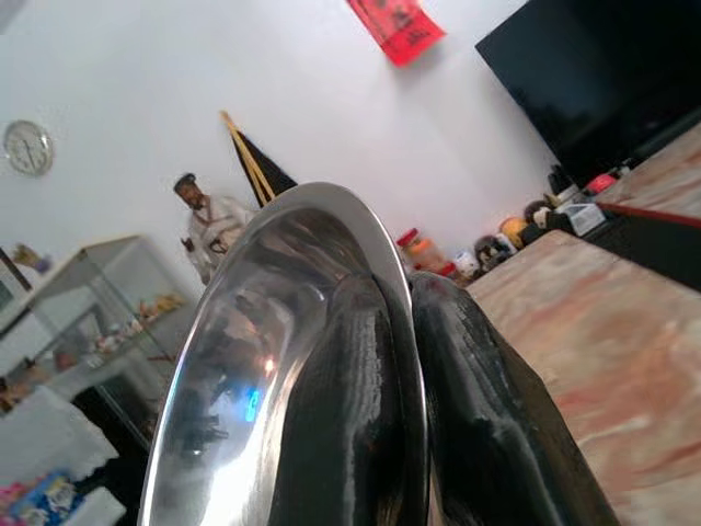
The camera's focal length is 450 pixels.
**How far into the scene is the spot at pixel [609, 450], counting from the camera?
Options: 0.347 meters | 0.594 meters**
0.347 meters

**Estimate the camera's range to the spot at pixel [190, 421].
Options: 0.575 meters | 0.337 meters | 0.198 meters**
0.198 meters

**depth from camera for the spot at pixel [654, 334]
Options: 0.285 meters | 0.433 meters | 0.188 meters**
0.433 meters

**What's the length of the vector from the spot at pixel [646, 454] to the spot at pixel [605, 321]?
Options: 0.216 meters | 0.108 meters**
0.216 meters

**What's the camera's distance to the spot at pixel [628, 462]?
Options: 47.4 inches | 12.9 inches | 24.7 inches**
12.9 inches

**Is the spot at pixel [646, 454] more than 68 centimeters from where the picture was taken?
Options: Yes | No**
No

